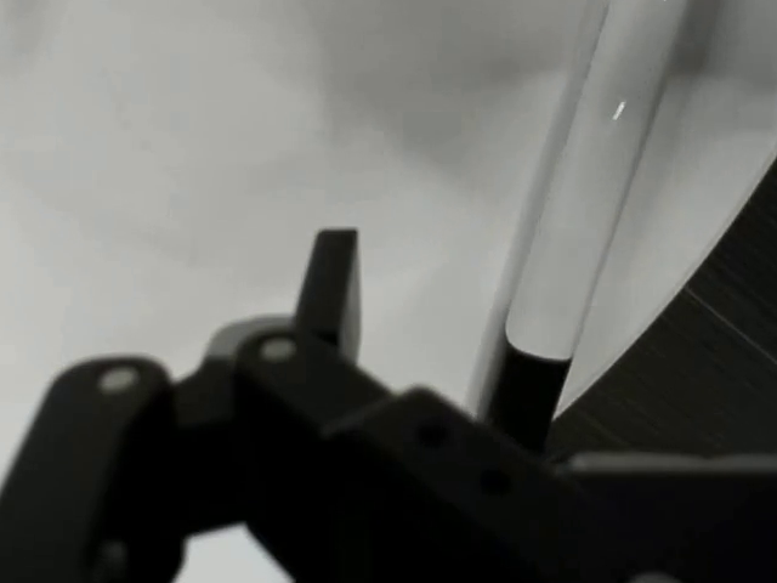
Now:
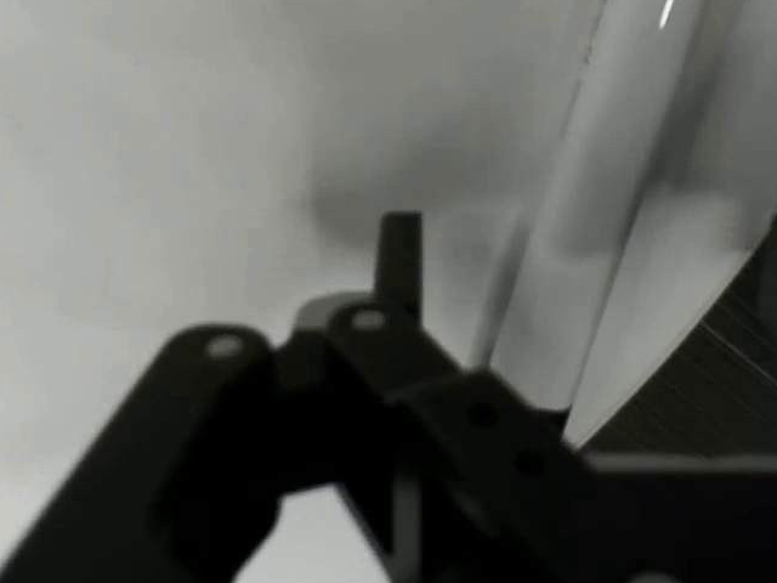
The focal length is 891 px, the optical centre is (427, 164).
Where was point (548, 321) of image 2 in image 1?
[555, 282]
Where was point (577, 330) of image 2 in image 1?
[578, 290]
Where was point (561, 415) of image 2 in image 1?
[563, 367]
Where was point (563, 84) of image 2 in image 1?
[569, 91]
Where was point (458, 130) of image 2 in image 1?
[484, 128]
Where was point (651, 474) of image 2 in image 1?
on the gripper
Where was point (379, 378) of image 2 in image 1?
on the gripper
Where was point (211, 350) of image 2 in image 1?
on the gripper
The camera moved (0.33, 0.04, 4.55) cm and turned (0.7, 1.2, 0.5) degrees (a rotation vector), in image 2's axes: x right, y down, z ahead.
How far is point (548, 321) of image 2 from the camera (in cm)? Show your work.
Same point in image 1: (555, 282)
Lens distortion: small
Corrected for the turn = (555, 282) rotated by (-0.7, -1.2, -0.5) degrees = (537, 292)
Parallax in y = 292 - 321 = -29 px
Pixels from centre = 292 - 164 = 128 px
Depth = (focal length * move down - pixels from centre * move ahead) / parallax = (891 * 0.04 - 128 * 4.55) / (-29) = (35.64 - 582.4) / (-29) = -546.76 / (-29) = 18.9 cm
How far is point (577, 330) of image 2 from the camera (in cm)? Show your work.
Same point in image 1: (578, 290)
Lens distortion: small
Corrected for the turn = (578, 290) rotated by (-0.7, -1.2, -0.5) degrees = (560, 299)
Parallax in y = 299 - 330 = -31 px
Pixels from centre = 299 - 164 = 135 px
Depth = (focal length * move down - pixels from centre * move ahead) / parallax = (891 * 0.04 - 135 * 4.55) / (-31) = (35.64 - 614.25) / (-31) = -578.61 / (-31) = 18.7 cm
